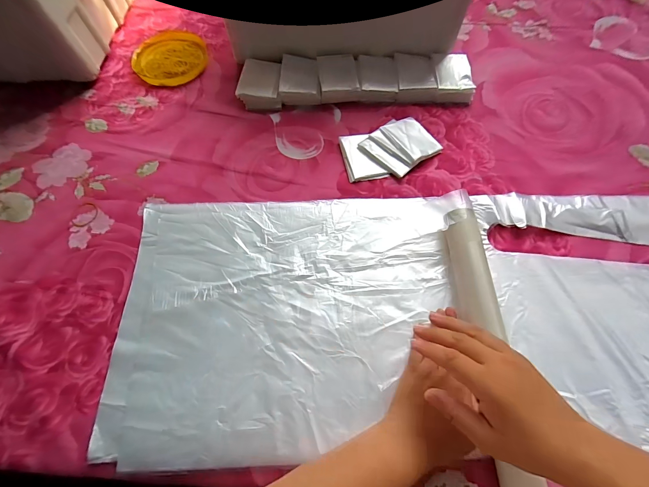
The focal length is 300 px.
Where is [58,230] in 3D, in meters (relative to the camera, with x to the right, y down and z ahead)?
(-0.377, -0.019, 0.432)

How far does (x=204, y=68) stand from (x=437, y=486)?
2.321 ft

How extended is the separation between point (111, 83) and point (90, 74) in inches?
1.36

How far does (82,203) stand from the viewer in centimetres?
45.2

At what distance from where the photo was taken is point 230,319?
0.374 metres

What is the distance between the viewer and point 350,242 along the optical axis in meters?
0.409

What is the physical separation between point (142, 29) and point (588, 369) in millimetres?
906

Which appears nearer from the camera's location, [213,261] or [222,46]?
[213,261]

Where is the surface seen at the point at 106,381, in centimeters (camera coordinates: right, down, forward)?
(-25.0, 15.8, 34.8)

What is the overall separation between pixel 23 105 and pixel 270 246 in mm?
503

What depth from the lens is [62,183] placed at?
0.463 m

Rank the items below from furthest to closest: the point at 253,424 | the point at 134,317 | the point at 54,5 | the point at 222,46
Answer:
1. the point at 222,46
2. the point at 54,5
3. the point at 134,317
4. the point at 253,424

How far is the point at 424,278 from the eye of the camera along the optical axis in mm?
392

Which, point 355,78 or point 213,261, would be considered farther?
point 355,78

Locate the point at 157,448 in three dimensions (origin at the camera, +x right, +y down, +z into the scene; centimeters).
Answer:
(-17.7, 21.7, 32.3)

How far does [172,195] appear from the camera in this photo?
45.9 centimetres

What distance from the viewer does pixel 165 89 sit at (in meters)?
0.538

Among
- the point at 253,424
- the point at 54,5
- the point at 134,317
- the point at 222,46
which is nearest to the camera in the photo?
the point at 253,424

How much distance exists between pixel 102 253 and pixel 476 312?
0.485m

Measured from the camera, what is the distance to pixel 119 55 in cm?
56.9

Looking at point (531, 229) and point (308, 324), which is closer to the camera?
point (308, 324)

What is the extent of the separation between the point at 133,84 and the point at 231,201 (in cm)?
31.4

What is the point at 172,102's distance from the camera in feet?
1.732
